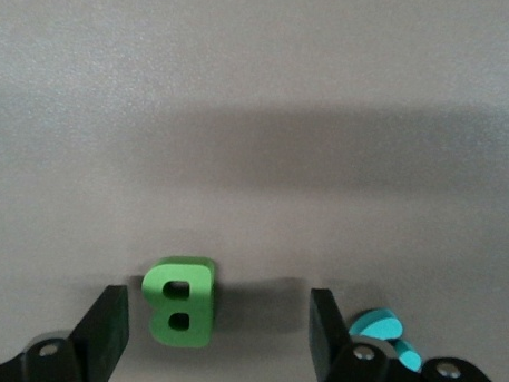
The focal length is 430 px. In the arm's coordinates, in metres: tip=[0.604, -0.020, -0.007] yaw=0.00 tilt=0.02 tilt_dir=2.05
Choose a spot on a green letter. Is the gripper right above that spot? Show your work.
Green letter: at (178, 284)
Going straight down, the gripper lands at: (218, 318)
Offset right in the image ≈ -0.014 m
Offset up in the image ≈ 0.015 m
Image right, in the arm's axes = (cos(yaw), sin(yaw)) = (cos(0.00), sin(0.00)) = (1.000, 0.000)
Image up, in the arm's axes = (-sin(yaw), cos(yaw)) = (0.000, 1.000)
Move = offset right × image right + offset up × image up = -0.014 × (1.000, 0.000) + 0.015 × (0.000, 1.000) = (-0.014, 0.015) m
New position = tip + move = (0.604, -0.020) + (-0.014, 0.015) = (0.590, -0.005) m
Length of the move = √((-0.014)² + 0.015²) = 0.021 m
Lined up (within 0.02 m)? 0.021 ≥ 0.02, so no
